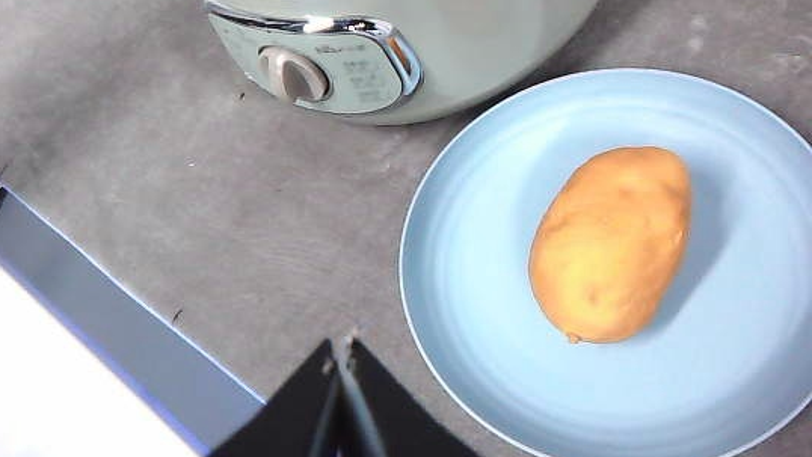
Question: how far away is the potato at x=612, y=234 from the light-blue plate at x=679, y=397
Answer in cm. Reply in plain English.
Answer: That's roughly 8 cm.

Question: Give the true size of the potato at x=612, y=234 along its longest axis. Answer in cm. Reply in plain English.
Answer: close to 9 cm

Question: The potato at x=612, y=234 — depth, in cm? Reply in plain English.
Answer: Its depth is about 29 cm.

